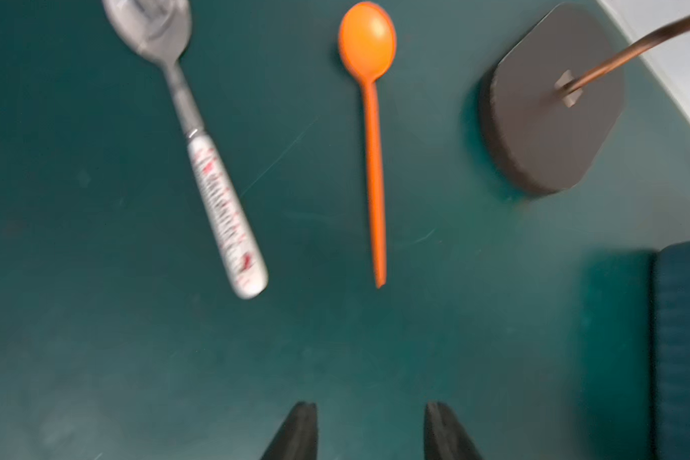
What forward distance along the approach axis separates the fingertips from the printed white handle at (x=228, y=220) in cm? Reply in plain English.
Estimated 9.4cm.

Suppose you drive the end effector forward by 48cm. Would you still come up short of the orange spoon at (x=366, y=35)? Reply YES or NO.
NO

In the wrist camera image, what side-to-side and up-down translation aligns the tool tip with the orange spoon at (x=366, y=35) in cm? Reply in plain English.
Needs 0.4cm to the left and 9.5cm up to point at the orange spoon at (x=366, y=35).

Need to align with the printed white handle at (x=228, y=220): what's my horizontal and vertical correction in cm? Reply in plain English.
Approximately 7.3cm to the left and 1.5cm up.

